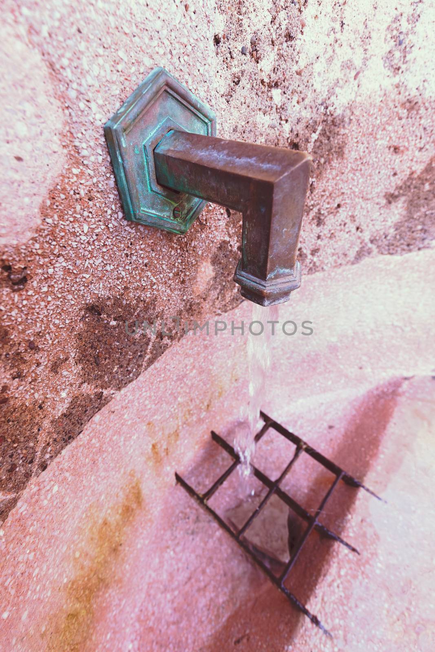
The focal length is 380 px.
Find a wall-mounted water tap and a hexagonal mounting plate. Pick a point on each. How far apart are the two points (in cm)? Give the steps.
Wall-mounted water tap: pixel (214, 174), depth ~ 22.6 cm
Hexagonal mounting plate: pixel (142, 142), depth ~ 25.8 cm
Offset across the image ~ 5.9 cm
Depth offset = 25.8 - 22.6 = 3.2 cm
Total distance = sqrt(offset across the image**2 + depth offset**2) = sqrt(5.9**2 + 3.2**2) = 6.7 cm
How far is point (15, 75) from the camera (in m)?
0.21
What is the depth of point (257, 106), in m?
0.33
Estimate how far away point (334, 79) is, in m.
0.35
